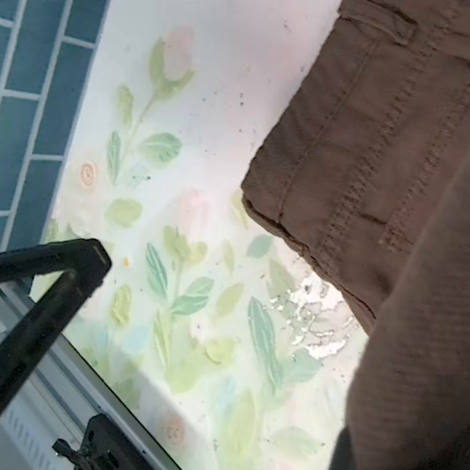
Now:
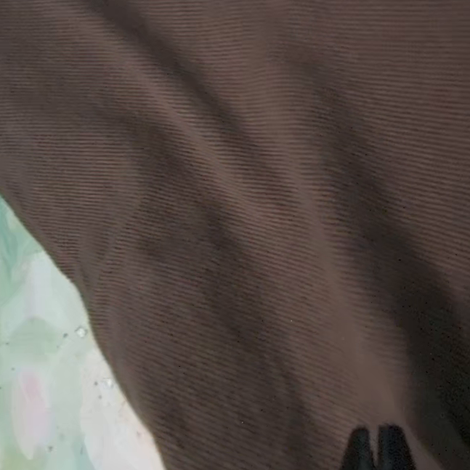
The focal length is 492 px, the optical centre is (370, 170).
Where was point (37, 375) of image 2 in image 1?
[295, 468]
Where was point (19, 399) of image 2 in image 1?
out of view
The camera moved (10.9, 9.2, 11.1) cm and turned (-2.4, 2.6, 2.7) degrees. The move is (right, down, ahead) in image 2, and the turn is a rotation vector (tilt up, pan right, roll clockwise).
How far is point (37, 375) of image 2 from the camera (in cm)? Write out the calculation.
In image 1: (295, 468)
Lens distortion: small, but non-square pixels can throw off triangulation
Depth ≈ 25.2 cm
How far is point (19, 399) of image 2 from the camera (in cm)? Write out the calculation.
In image 1: out of view, so can't triangulate
Depth ≈ 26.0 cm
